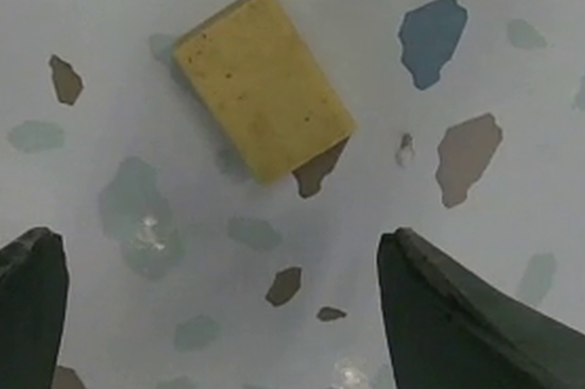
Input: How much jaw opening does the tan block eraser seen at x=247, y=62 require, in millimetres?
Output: Just about 21 millimetres.
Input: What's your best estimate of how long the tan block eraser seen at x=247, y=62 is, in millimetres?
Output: I'd say 33 millimetres.
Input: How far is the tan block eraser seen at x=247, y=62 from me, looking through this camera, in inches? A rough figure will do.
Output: About 6 inches.
